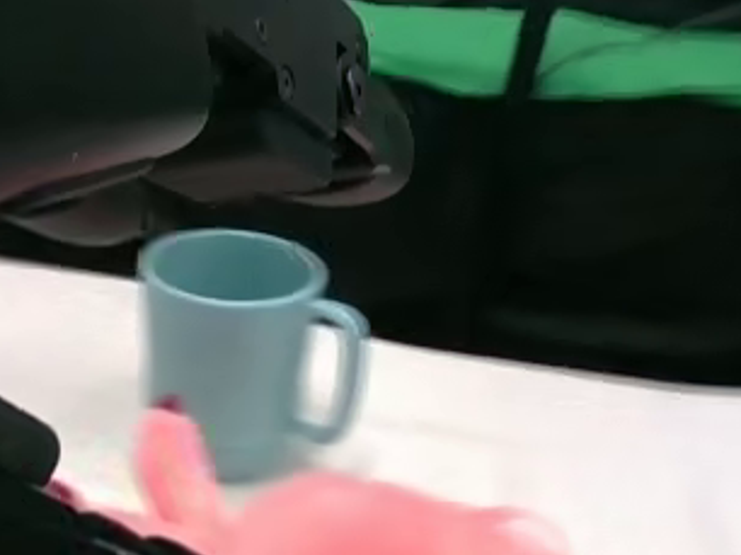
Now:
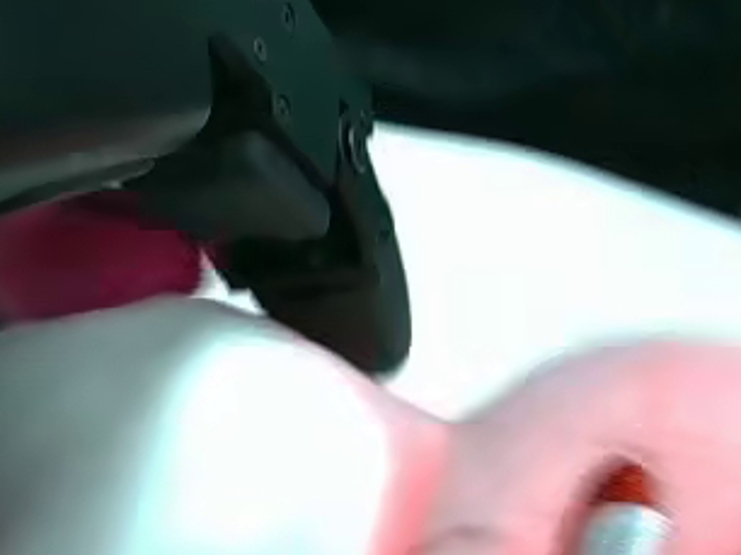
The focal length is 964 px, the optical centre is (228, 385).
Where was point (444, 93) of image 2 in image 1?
[712, 351]
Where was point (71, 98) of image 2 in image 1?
on the gripper
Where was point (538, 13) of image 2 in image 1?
out of view
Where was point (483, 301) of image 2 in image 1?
out of view
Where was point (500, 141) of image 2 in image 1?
out of view
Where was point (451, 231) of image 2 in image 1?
out of view
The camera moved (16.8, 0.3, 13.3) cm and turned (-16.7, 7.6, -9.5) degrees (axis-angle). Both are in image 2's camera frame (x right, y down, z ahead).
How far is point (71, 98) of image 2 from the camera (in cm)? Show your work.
Match in image 1: it moves with the camera, so can't triangulate
Depth by eye ≈ 7.6 cm
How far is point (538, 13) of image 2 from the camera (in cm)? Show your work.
Match in image 1: out of view, so can't triangulate
Depth by eye ≈ 66.6 cm
